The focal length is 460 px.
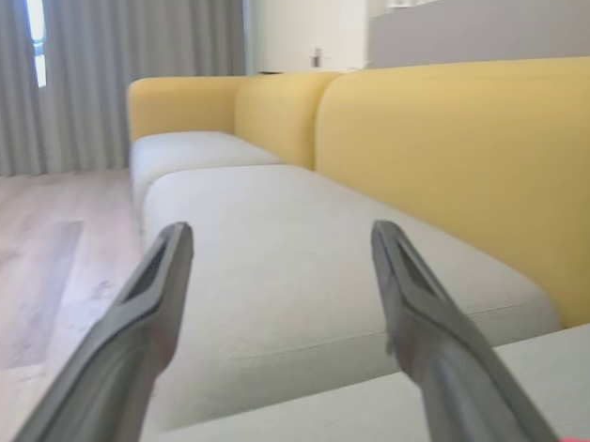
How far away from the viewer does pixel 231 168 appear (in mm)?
1489

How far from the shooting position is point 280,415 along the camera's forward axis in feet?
1.32

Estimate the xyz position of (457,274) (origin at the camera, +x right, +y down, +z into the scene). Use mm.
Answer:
(245, 81, 707)

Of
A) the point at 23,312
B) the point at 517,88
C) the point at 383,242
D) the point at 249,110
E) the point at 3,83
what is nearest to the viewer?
the point at 383,242

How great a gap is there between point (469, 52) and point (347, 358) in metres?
1.09

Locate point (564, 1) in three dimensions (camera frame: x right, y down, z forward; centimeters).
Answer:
(61.2, -50.0, 102.6)

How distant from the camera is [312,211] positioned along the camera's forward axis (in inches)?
39.63

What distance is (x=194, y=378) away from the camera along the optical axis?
555 millimetres

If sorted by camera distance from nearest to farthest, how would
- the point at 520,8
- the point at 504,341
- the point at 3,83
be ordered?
the point at 504,341, the point at 520,8, the point at 3,83

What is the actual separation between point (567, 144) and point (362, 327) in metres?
0.43

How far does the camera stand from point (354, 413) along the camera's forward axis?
0.39m

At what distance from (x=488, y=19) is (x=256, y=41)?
7.515ft

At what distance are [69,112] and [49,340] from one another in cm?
248.7

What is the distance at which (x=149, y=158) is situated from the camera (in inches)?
73.47

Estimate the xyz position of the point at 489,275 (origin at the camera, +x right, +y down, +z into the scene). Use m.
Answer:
(0.303, 0.084, 0.727)

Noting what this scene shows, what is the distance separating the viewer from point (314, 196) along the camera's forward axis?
1.13 meters

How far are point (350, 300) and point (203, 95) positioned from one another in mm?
2249

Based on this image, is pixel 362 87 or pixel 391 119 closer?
pixel 391 119

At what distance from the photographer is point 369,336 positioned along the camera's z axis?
0.59 meters

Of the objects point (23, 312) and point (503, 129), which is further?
point (23, 312)

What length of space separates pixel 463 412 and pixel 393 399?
0.37 metres

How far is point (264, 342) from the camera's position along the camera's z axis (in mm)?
563

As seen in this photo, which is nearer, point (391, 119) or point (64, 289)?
point (391, 119)
